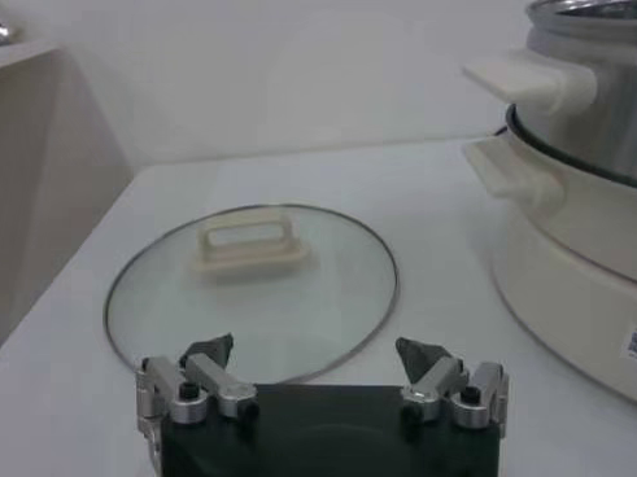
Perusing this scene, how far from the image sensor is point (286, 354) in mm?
337

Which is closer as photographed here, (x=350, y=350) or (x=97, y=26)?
(x=350, y=350)

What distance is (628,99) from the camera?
209mm

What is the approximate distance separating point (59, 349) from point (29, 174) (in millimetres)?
469

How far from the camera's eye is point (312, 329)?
0.36m

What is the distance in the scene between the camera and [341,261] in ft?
1.42

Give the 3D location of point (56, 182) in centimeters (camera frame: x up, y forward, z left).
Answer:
(9.5, 69.9, 44.3)

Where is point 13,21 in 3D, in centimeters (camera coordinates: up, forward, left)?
(29.3, 55.6, 41.2)

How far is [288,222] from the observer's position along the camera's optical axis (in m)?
0.39

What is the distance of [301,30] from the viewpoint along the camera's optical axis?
1.957 feet

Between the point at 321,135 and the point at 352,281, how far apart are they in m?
0.34

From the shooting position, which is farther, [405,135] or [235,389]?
[405,135]

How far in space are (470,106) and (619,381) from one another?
0.49m

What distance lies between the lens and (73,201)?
0.72m

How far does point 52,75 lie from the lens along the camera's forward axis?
61.2 cm

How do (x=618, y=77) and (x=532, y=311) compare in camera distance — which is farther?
(x=532, y=311)

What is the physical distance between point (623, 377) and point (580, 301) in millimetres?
52

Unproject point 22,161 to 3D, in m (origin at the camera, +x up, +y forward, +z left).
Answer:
(0.127, 0.676, 0.486)

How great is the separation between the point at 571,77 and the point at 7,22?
0.66 metres

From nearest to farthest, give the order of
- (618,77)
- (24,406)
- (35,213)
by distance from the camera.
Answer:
1. (618,77)
2. (24,406)
3. (35,213)

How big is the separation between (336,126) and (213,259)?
36.2 centimetres

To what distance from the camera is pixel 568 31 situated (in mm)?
230

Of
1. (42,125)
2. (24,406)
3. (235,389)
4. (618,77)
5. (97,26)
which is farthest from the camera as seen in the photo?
(42,125)
